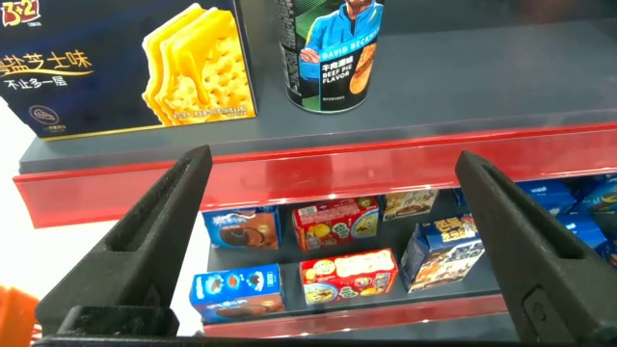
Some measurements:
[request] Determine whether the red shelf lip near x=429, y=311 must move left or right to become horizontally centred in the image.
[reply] left
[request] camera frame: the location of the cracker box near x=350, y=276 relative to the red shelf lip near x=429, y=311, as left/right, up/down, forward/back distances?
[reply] left by 14 centimeters, then up by 8 centimeters, then back by 6 centimeters
